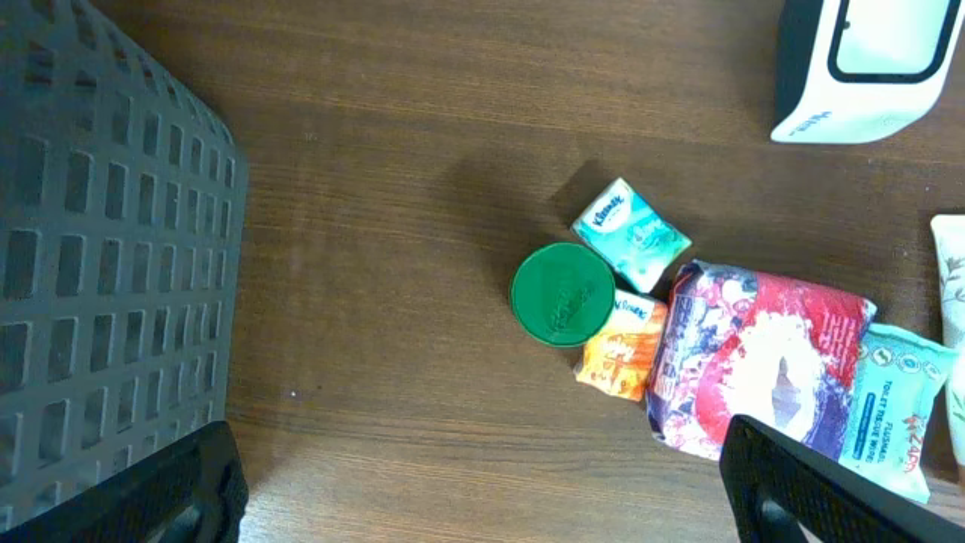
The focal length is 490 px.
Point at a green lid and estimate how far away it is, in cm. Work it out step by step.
Position in the image: (564, 288)
Edges: (527, 331), (599, 258)
Size in pixels = sqrt((599 - 527)**2 + (331 - 258)**2) = 103 px
Actual size ~ 6.5 cm
Depth = focal length * actual size / size in pixels = 490 * 6.5 / 103 = 30.9 cm
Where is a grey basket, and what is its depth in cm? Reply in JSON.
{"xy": [125, 166], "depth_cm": 24.2}
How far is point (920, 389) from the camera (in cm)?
33.8
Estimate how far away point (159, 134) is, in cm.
26.7
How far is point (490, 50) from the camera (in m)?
0.400
